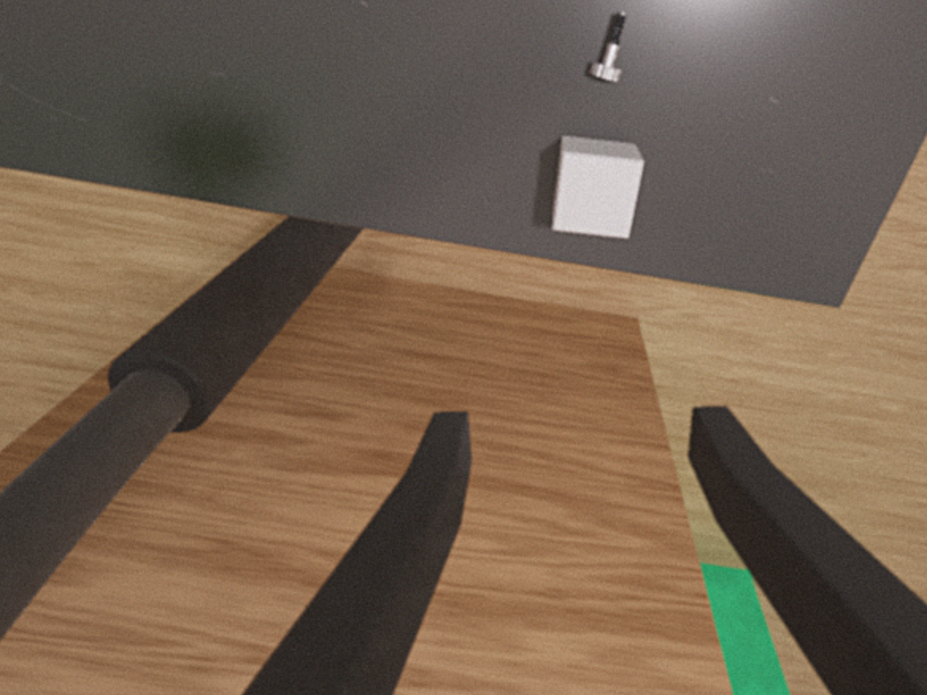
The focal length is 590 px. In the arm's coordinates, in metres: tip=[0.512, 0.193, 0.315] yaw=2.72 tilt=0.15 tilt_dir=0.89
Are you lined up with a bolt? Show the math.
Bolt: at (611, 53)
Spot straight below the gripper: (566, 177)
Offset right in the picture ~ 0.029 m
Offset up in the picture ~ 0.065 m
Picture right, in the arm's axes = (cos(yaw), sin(yaw)) = (cos(2.72), sin(2.72)) = (-0.912, 0.409)
Picture up, in the arm's axes = (-sin(yaw), cos(yaw)) = (-0.409, -0.912)
Move = offset right * picture right + offset up * picture up = 0.029 * (-0.912, 0.409) + 0.065 * (-0.409, -0.912) = (-0.053, -0.047) m
Target = tip + move = (0.512, 0.193) + (-0.053, -0.047) = (0.459, 0.146) m
Distance to move = sqrt((-0.053)**2 + (-0.047)**2) = 0.071 m
Lined up (within 0.02 m)? 0.071 >= 0.02, so no
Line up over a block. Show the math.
Block: at (596, 186)
Spot straight below the gripper: (566, 177)
Offset right in the picture ~ 0.019 m
Offset up in the picture ~ -0.007 m
Picture right, in the arm's axes = (cos(yaw), sin(yaw)) = (cos(2.72), sin(2.72)) = (-0.912, 0.409)
Picture up, in the arm's axes = (-sin(yaw), cos(yaw)) = (-0.409, -0.912)
Move = offset right * picture right + offset up * picture up = 0.019 * (-0.912, 0.409) + (-0.007) * (-0.409, -0.912) = (-0.014, 0.014) m
Target = tip + move = (0.512, 0.193) + (-0.014, 0.014) = (0.498, 0.207) m
Distance to move = sqrt((-0.014)**2 + 0.014**2) = 0.01980 m
Lined up before the move (within 0.02 m)? 0.01980 < 0.02, so yes
